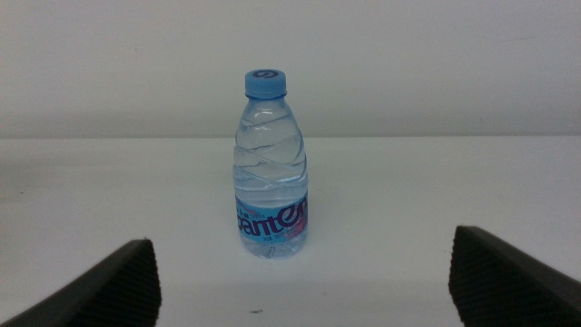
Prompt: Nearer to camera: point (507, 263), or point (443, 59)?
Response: Point (507, 263).

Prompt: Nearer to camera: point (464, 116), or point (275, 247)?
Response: Point (275, 247).

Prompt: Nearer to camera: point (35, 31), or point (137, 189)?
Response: Point (137, 189).

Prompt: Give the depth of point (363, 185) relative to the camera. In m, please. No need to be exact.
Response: 0.47 m.

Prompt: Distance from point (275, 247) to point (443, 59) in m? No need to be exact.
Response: 0.38 m.

